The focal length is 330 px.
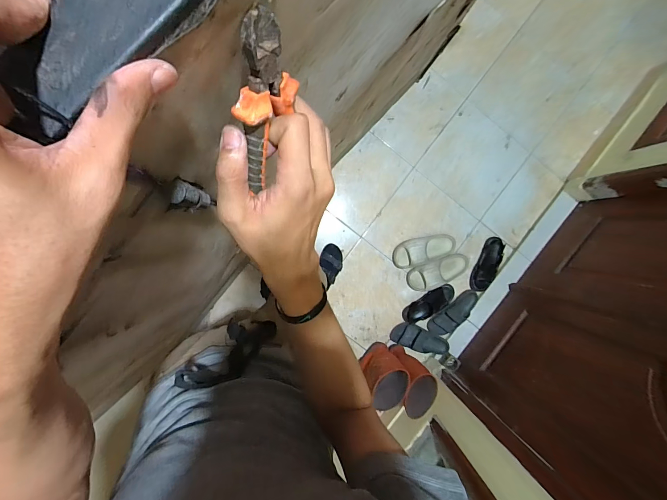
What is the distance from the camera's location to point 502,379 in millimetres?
1371

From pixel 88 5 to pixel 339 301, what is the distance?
1475mm

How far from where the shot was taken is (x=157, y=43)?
0.490ft

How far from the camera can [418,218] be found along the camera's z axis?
159.3 cm

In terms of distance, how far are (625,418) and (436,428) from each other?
0.627 metres

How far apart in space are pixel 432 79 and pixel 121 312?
165.4 centimetres

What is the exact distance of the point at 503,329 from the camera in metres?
1.509

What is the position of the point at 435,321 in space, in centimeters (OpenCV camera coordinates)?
(48.8, 34.1, 159.1)

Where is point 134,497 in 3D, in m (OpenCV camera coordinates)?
(-0.169, 0.211, 0.284)

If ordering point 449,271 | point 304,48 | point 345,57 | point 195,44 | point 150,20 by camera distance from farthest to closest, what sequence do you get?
point 449,271
point 345,57
point 304,48
point 195,44
point 150,20

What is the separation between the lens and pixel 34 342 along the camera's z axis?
0.128 meters

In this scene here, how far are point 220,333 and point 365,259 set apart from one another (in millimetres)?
1015

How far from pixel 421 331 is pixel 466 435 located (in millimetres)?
517

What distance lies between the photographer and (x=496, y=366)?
144.6 cm

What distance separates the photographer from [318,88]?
0.393 m

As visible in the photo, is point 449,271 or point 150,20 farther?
point 449,271

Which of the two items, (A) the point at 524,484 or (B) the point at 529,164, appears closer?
(A) the point at 524,484

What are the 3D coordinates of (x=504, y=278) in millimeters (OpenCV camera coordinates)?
(843, 141, 1640)

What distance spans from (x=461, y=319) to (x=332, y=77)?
147.6 cm

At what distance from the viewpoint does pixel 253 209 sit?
25.3cm

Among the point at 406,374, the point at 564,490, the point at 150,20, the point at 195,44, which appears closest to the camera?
the point at 150,20

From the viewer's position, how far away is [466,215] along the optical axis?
1.616m

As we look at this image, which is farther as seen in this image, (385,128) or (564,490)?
(385,128)
